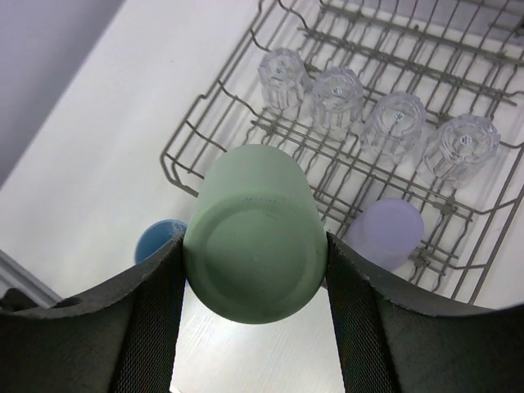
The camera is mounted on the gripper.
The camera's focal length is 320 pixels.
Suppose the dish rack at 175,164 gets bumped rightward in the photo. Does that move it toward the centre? yes
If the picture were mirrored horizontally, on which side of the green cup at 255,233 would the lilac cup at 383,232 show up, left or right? left
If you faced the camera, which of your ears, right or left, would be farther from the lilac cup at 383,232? right
